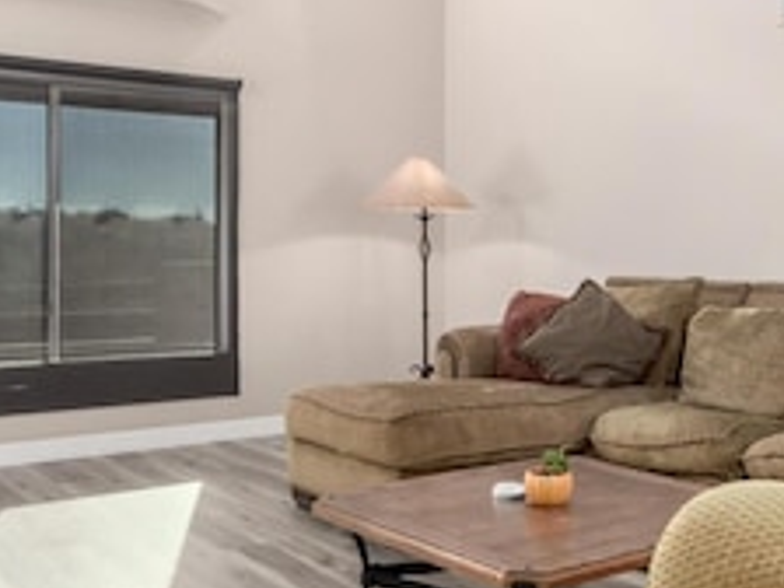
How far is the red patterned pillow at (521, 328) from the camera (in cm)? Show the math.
Opposite edges: (539, 292), (509, 379)
Actual size ≈ 38.6 cm
Size in pixels = sqrt((539 - 509)^2 + (379 - 292)^2) = 92 px
Focal length ≈ 1040 px
Depth = focal length * actual size / size in pixels = 1040 * 38.6 / 92 = 436.3 cm
